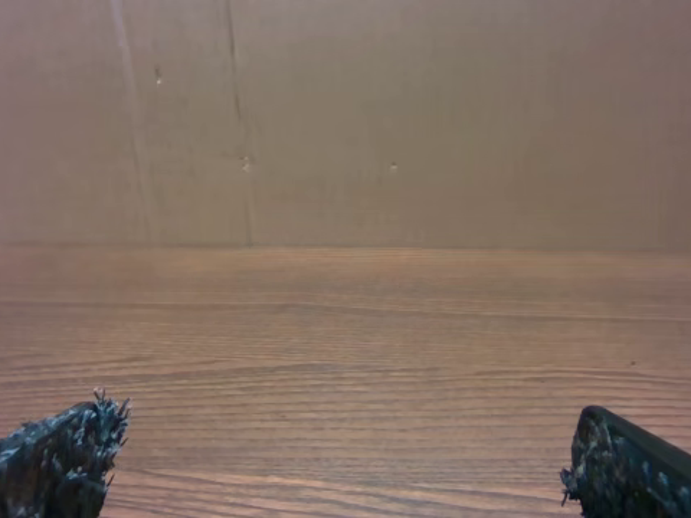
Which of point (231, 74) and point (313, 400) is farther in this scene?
point (231, 74)

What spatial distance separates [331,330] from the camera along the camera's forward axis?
45.5 centimetres

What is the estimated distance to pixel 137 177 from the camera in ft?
2.06

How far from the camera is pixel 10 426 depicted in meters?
0.35

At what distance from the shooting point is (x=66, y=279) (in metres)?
0.57

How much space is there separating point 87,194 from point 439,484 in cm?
59.2

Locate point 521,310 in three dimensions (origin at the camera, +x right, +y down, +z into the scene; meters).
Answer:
(0.181, 0.052, 0.477)

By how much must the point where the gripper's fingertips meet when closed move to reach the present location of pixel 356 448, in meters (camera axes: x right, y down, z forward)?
(0.007, 0.097, 0.229)

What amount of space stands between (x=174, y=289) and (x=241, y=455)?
10.68 inches

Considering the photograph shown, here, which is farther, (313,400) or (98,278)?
(98,278)

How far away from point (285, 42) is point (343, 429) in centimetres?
43.5

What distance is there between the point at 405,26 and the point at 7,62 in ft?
1.62

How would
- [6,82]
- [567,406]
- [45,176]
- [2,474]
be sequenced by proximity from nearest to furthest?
[2,474] → [567,406] → [6,82] → [45,176]

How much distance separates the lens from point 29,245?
2.232ft

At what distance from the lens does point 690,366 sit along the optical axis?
1.276ft

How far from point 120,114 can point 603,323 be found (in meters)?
0.61

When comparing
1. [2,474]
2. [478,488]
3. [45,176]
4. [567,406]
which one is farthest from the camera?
[45,176]

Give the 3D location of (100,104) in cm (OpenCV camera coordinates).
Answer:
(-31.3, -19.7, 59.3)

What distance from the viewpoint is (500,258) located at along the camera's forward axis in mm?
590

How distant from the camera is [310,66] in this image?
55.3 cm

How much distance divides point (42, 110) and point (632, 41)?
0.72 meters

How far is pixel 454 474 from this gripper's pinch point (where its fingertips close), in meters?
0.24

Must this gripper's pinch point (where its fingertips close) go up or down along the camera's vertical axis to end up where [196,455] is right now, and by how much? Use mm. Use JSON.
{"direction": "down", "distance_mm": 101}

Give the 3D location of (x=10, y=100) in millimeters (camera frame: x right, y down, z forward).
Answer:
(-433, -206, 601)

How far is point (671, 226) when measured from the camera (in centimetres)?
59.0

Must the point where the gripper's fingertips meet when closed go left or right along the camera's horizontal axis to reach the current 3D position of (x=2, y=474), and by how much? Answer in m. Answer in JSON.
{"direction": "left", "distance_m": 0.048}
